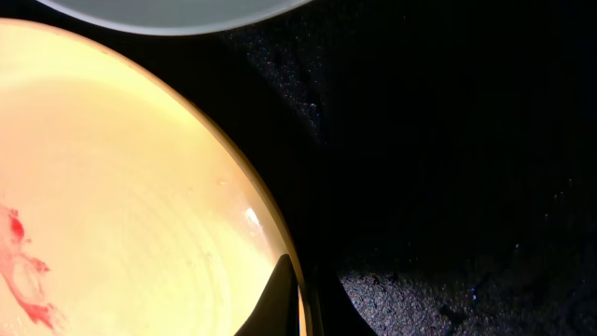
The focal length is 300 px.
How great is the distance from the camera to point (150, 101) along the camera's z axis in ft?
0.325

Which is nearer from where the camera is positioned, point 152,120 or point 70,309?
point 152,120

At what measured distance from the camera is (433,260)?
0.093 m

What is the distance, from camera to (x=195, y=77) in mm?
95

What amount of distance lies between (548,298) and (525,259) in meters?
0.014

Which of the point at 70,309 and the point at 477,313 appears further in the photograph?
the point at 70,309

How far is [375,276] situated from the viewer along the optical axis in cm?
9.9

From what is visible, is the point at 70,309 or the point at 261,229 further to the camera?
the point at 70,309

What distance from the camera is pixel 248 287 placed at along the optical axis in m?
0.107

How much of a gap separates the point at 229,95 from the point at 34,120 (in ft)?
0.267

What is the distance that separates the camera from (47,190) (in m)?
0.121

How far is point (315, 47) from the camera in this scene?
0.280 feet

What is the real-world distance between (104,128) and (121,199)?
26 millimetres

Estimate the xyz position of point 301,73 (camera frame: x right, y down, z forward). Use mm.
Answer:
(2, -27, 88)

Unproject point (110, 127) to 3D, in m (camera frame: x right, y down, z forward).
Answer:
(-0.065, -0.014, 0.106)

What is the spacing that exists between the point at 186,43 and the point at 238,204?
53 millimetres

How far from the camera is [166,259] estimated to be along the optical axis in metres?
0.111

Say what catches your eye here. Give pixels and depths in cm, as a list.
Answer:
- yellow plate (121, 187): 11.0 cm
